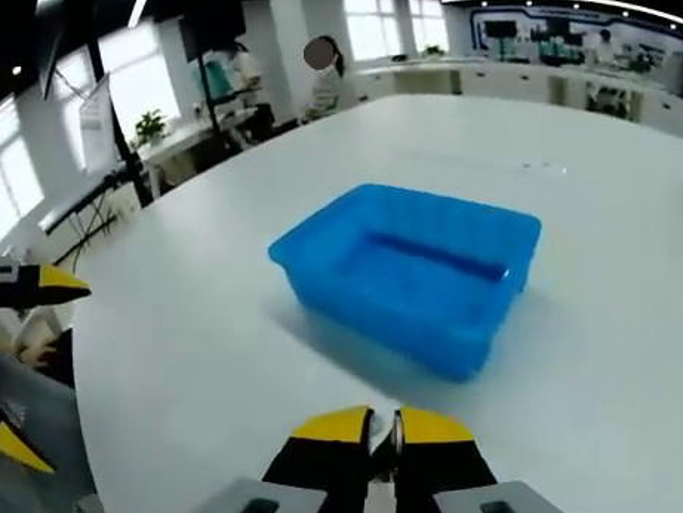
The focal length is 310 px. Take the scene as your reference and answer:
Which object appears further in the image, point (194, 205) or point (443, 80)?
point (443, 80)

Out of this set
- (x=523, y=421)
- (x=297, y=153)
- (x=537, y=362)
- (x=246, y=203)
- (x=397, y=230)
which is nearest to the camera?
(x=523, y=421)

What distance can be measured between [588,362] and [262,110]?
268.2 cm

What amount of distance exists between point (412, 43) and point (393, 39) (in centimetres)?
39.8

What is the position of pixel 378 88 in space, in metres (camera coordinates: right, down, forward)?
(0.355, -1.814, 3.015)

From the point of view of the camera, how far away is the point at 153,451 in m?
0.160

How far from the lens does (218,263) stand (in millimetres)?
336

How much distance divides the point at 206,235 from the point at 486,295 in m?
0.358

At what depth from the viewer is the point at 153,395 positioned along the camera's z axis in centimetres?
20.2

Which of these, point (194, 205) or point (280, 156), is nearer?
point (194, 205)

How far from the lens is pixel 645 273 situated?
6.78 inches

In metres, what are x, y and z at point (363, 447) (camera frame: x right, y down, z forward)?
(0.005, 0.052, 0.074)

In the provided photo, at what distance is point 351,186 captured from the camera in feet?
1.380

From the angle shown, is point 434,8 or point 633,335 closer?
point 633,335

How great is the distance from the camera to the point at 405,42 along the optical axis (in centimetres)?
483.1

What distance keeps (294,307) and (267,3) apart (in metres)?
5.386

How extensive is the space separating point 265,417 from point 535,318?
0.190 metres

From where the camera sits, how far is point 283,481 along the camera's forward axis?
0.058 meters

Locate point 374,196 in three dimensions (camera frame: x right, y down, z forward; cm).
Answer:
(2.9, -5.4, 28.0)

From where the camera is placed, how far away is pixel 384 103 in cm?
94.6

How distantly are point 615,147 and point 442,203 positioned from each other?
1.536ft

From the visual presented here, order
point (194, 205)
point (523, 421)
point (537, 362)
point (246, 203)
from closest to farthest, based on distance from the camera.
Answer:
1. point (523, 421)
2. point (537, 362)
3. point (246, 203)
4. point (194, 205)

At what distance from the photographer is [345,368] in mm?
192
